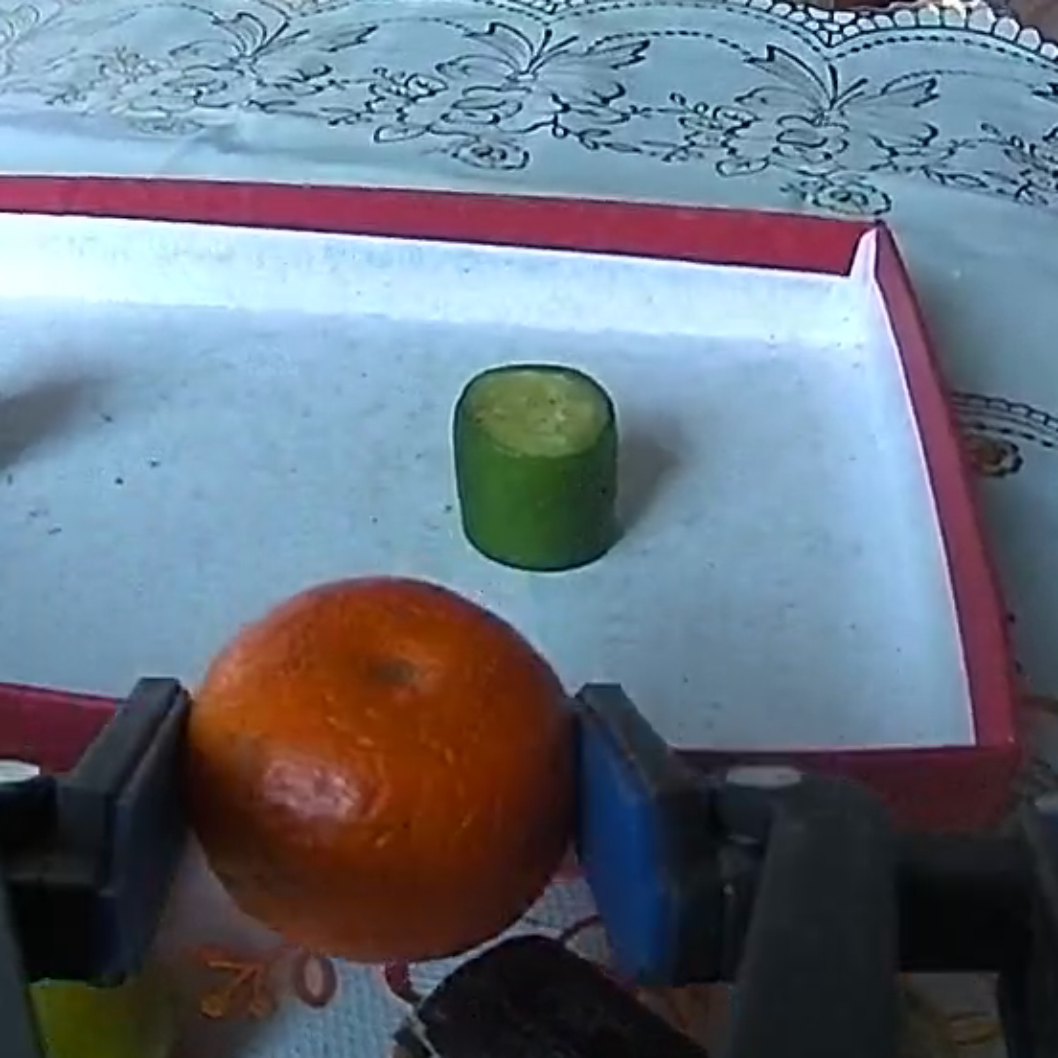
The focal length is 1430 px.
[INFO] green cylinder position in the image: (539, 470)
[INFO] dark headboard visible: No
